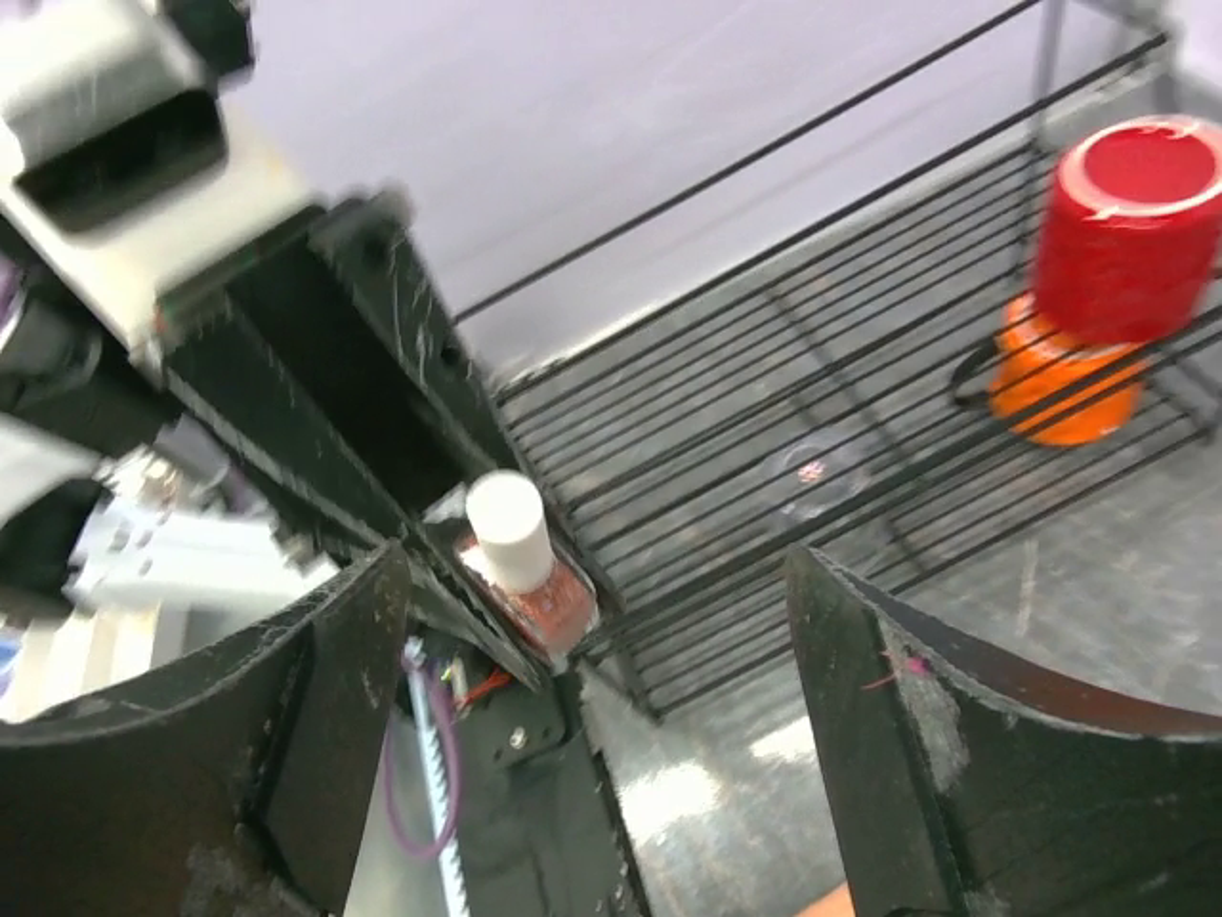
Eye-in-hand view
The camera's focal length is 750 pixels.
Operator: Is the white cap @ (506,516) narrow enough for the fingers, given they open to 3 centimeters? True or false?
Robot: true
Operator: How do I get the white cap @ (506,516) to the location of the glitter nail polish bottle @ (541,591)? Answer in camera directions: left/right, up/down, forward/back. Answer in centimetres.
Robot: right by 0.5 centimeters, down by 2.0 centimeters and forward by 2.6 centimeters
